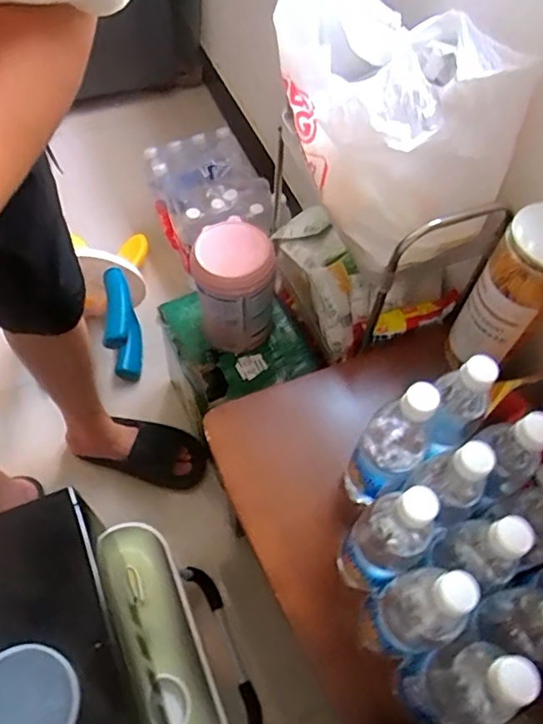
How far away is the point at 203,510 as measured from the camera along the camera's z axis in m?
1.382

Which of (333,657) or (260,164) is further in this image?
(260,164)

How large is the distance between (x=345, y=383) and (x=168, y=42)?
1383 millimetres

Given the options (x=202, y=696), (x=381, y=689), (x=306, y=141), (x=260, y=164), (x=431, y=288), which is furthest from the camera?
(x=260, y=164)

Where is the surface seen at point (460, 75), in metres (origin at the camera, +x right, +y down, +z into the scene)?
(0.201, -0.305, 0.618)

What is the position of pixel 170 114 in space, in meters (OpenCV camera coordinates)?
(-0.299, -0.731, 1.713)

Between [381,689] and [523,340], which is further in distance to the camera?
[523,340]

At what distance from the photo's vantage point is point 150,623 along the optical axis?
2.618ft

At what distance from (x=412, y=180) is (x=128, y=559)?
24.90 inches

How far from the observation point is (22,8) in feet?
1.045

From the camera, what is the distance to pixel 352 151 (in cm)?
64.1

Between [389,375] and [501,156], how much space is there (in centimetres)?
31.8

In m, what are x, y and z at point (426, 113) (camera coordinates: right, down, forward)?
(0.170, -0.272, 0.634)

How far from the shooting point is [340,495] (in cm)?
72.0

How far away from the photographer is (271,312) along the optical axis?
102.8 centimetres

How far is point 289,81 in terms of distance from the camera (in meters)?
0.660

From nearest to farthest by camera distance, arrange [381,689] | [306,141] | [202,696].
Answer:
[381,689] < [306,141] < [202,696]

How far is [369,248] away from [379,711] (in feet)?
1.696

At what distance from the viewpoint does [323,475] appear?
0.733 m

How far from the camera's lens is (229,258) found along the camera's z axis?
0.855 metres

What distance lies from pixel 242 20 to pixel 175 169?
1.286ft

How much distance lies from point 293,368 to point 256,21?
0.816 metres

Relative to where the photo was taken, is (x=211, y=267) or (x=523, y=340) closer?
(x=523, y=340)
